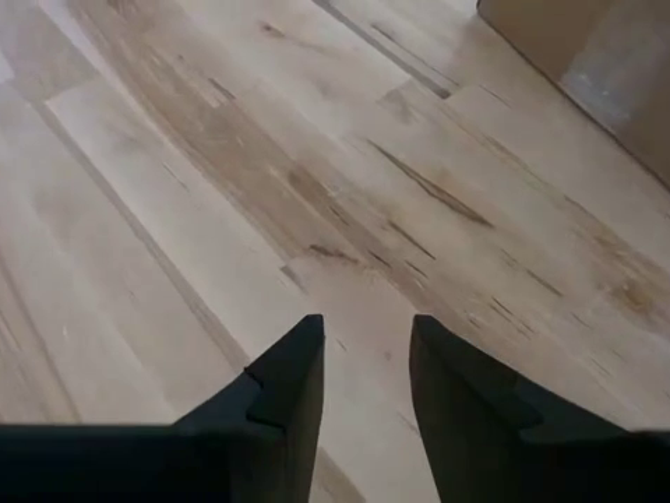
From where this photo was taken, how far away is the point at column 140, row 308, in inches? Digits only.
9.6
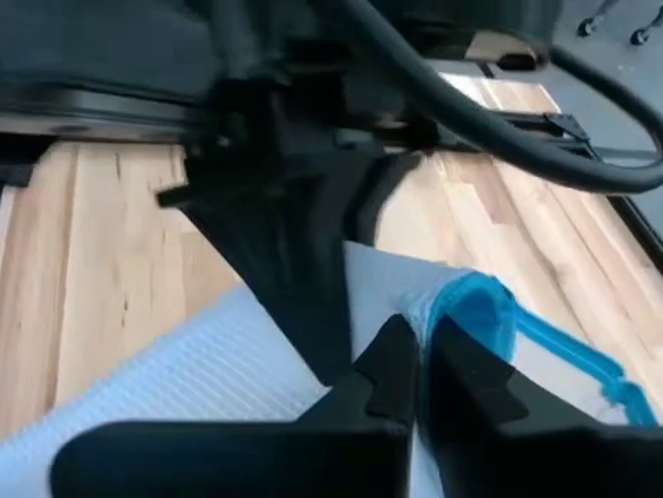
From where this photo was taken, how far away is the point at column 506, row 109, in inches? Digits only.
27.4
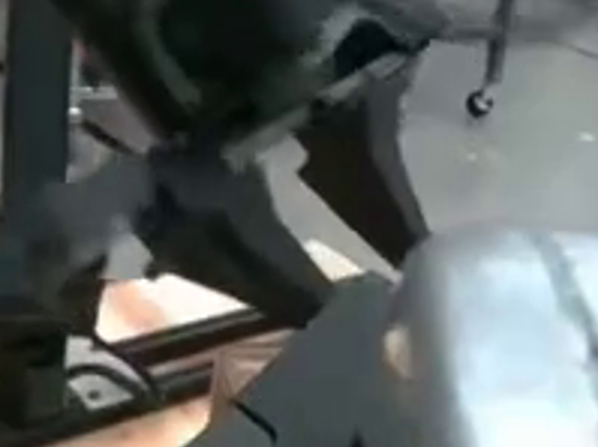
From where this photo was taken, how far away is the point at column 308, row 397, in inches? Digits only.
3.0
